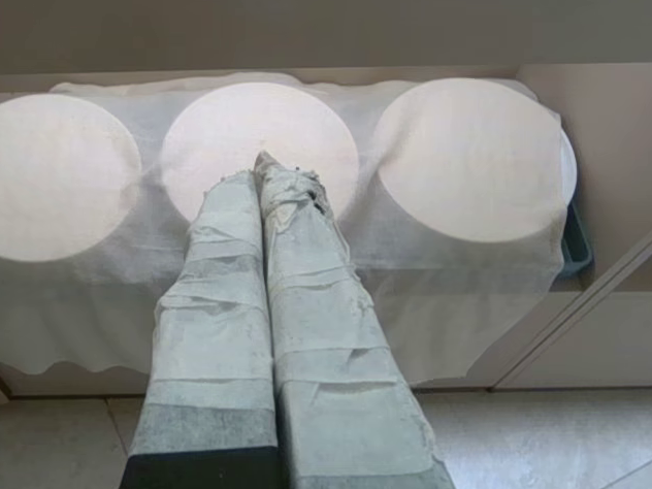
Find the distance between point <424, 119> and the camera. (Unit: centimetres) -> Roughly 88.3 centimetres from the viewpoint.
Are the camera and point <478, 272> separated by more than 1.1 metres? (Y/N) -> N.
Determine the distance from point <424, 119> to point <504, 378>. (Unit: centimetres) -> Roughly 48.9 centimetres.
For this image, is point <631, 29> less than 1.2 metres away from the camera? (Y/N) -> Y.
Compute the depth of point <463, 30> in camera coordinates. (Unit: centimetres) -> It's 45.6 centimetres away.
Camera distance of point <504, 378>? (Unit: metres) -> Point <504, 378> sits about 1.148 metres away.
